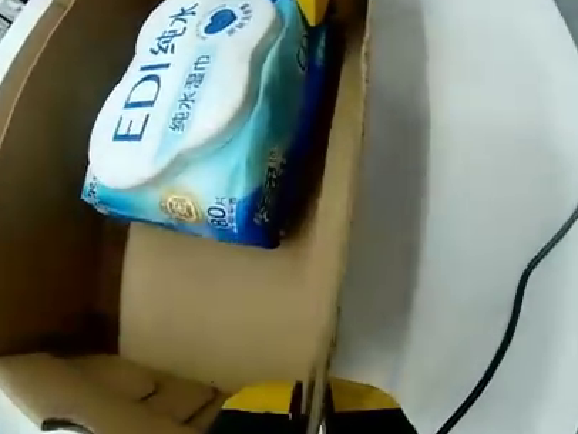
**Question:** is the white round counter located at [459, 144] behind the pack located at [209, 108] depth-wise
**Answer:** yes

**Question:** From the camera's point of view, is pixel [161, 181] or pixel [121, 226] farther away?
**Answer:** Probably pixel [121, 226].

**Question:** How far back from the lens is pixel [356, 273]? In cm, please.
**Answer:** About 13.3 cm.

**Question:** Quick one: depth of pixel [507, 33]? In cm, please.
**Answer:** About 13.7 cm from the camera.

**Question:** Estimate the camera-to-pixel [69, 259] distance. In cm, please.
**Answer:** About 13.2 cm.

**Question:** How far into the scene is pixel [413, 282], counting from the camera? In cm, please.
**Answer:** I'd estimate 12.7 cm.

